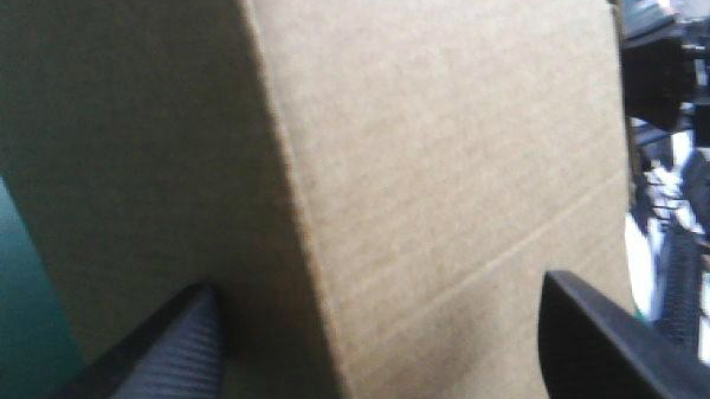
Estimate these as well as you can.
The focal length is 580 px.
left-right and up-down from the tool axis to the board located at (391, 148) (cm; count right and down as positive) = 0.2, -3.4
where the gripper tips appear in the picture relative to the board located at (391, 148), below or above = below
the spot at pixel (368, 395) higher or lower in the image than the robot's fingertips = lower
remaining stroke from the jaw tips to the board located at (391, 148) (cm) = 0.8
